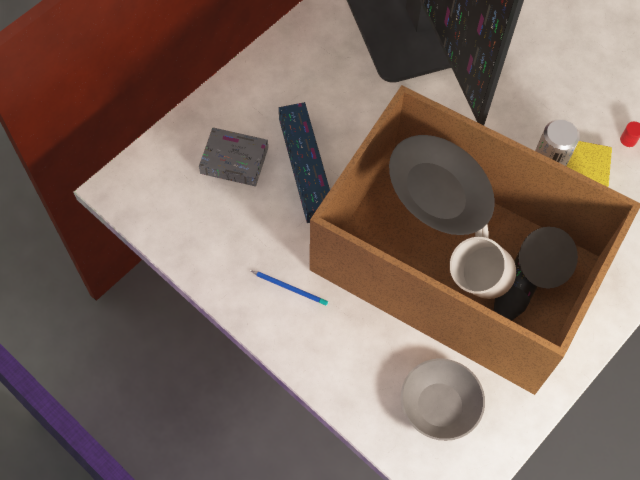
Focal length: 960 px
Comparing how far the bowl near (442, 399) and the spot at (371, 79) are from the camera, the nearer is the bowl near (442, 399).
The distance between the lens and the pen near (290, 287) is 1.44 metres.
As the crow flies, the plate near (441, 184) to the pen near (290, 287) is 0.27 metres.
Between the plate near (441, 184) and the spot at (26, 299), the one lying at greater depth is the spot at (26, 299).
